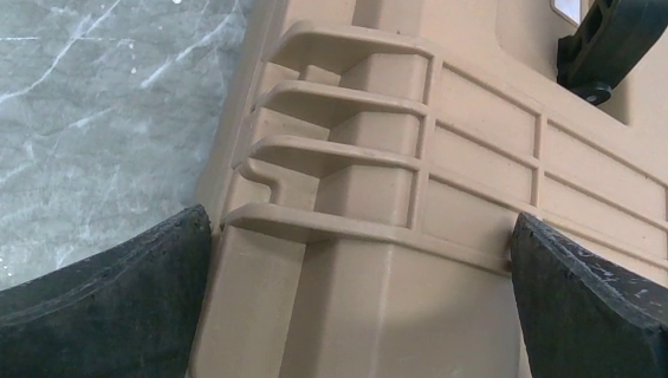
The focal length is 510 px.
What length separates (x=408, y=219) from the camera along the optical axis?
0.132m

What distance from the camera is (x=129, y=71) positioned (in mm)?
318

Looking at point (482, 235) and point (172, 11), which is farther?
point (172, 11)

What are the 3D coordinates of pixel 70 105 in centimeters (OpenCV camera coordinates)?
(-14.7, -4.7, 29.8)

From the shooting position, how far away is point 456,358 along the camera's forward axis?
0.443 ft

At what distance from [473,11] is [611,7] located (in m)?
0.055

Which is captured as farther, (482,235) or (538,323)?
(482,235)

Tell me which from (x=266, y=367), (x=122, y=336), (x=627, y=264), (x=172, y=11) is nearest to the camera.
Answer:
(x=122, y=336)

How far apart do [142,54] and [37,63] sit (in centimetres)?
5.6

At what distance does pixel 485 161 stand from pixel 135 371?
4.06 inches

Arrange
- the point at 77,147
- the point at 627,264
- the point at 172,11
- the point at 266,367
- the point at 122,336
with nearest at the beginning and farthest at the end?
1. the point at 122,336
2. the point at 266,367
3. the point at 627,264
4. the point at 77,147
5. the point at 172,11

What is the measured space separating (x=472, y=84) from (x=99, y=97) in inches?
9.36

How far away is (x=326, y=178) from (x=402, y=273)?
3.4cm

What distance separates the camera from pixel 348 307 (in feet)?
0.417

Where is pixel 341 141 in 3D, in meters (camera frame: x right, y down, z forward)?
(0.002, -0.014, 0.144)

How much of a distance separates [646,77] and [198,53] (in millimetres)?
265

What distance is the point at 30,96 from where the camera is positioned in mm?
290

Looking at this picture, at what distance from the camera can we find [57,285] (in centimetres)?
9.6

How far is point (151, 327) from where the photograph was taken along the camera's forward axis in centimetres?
11.1

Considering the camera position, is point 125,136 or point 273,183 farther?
point 125,136

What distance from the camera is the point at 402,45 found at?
13.9 centimetres

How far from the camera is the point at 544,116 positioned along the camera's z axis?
160 millimetres

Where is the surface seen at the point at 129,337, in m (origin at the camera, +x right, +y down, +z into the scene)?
(-0.038, 0.028, 0.101)
